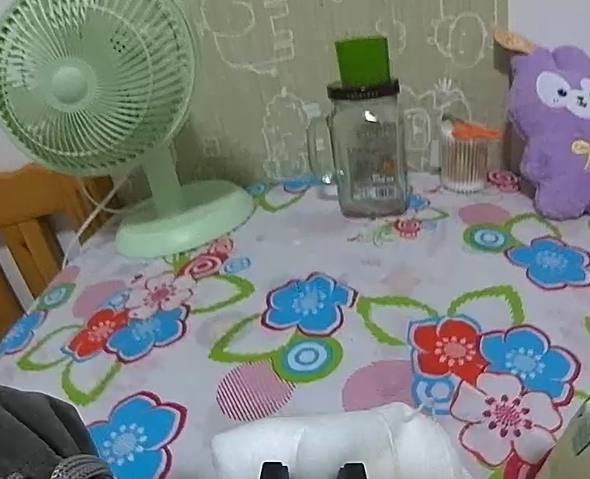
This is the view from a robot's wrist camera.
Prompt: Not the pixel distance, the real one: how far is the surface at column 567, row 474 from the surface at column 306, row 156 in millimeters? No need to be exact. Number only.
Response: 542

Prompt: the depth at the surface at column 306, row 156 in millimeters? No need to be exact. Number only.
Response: 638

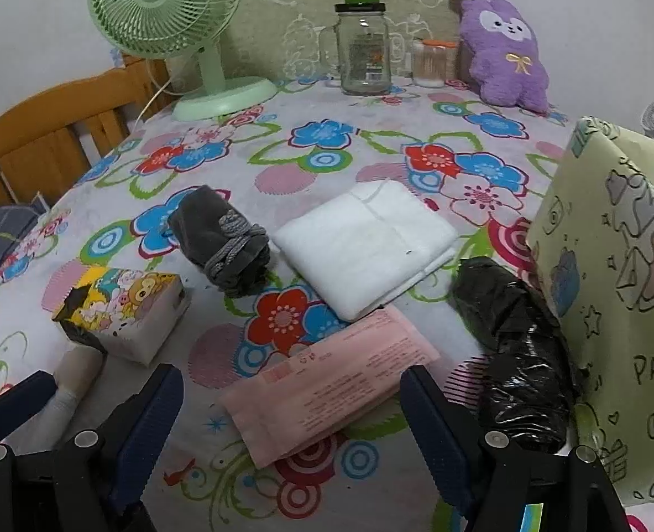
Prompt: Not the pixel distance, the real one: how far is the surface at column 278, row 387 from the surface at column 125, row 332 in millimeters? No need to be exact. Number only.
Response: 80

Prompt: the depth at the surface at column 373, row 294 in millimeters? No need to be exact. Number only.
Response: 165

